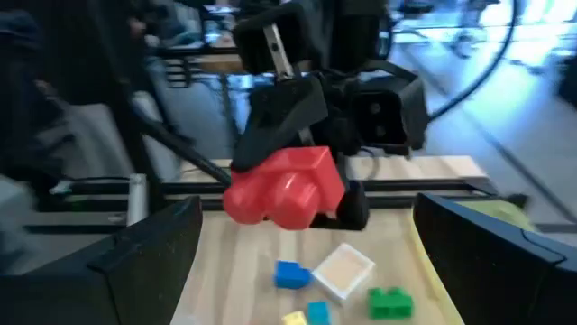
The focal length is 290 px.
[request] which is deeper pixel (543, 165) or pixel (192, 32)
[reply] pixel (543, 165)
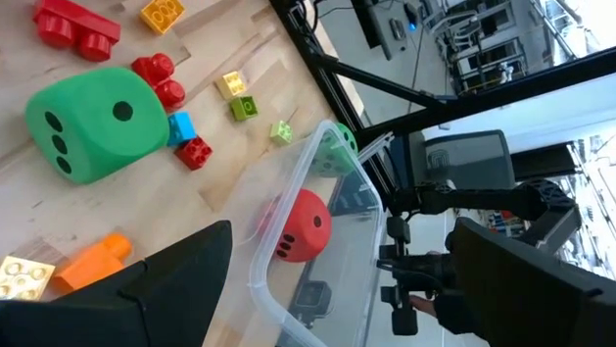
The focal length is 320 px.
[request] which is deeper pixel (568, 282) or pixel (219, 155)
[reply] pixel (219, 155)
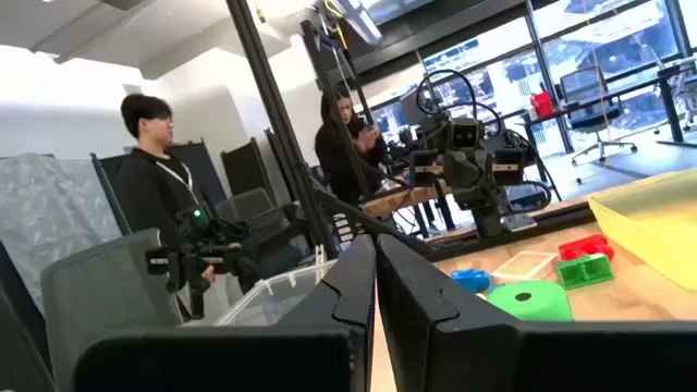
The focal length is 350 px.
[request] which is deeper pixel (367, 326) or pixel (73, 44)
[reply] pixel (73, 44)
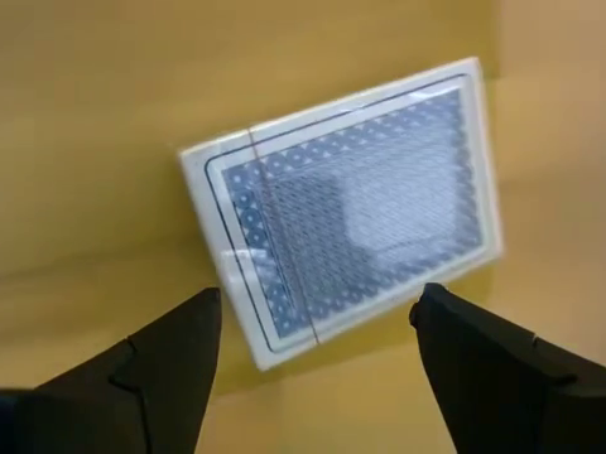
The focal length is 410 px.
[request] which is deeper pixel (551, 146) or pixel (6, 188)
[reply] pixel (551, 146)
